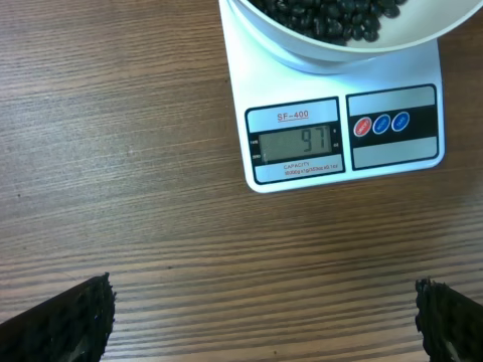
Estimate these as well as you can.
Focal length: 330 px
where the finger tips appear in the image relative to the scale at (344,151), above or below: Below.
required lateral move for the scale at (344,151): Right.
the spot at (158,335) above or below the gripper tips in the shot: Below.
